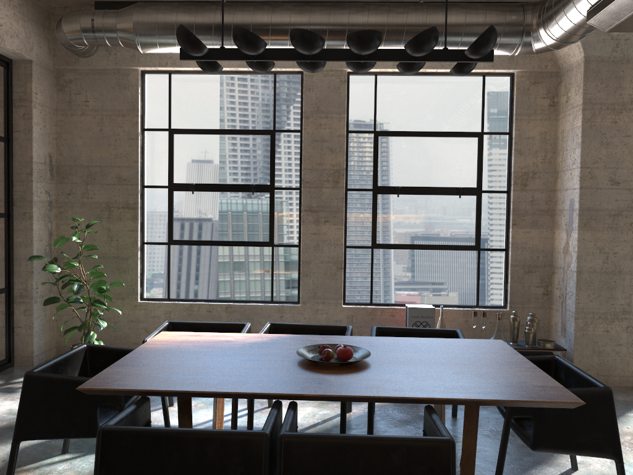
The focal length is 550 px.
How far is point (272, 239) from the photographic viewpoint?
6012mm

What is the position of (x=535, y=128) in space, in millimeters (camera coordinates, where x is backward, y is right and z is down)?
(-5796, 2317, -1154)

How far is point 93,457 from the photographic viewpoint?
11.8ft

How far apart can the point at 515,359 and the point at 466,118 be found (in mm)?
3297

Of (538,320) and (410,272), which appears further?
(410,272)

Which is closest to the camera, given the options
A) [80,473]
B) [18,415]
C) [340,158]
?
[18,415]

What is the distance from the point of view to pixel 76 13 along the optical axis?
530cm

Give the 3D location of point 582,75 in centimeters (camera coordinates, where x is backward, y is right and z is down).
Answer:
(-522, 253, -154)

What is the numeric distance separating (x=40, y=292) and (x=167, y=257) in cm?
133

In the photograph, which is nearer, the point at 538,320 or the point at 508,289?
the point at 538,320

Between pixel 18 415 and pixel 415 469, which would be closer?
pixel 415 469

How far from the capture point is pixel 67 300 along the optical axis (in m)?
5.44

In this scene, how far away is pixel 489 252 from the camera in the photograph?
5938mm

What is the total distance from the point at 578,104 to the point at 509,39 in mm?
945

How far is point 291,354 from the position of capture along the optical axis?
3.34 meters

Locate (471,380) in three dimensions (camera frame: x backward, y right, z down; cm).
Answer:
(-287, 81, 74)

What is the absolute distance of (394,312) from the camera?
19.5 feet

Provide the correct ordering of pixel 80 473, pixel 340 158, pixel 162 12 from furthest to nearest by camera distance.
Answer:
pixel 340 158
pixel 162 12
pixel 80 473

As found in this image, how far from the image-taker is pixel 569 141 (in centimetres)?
550

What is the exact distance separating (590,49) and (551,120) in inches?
32.7

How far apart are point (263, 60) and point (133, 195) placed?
3.32 meters

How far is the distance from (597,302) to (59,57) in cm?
607

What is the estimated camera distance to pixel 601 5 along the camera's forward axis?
3995mm
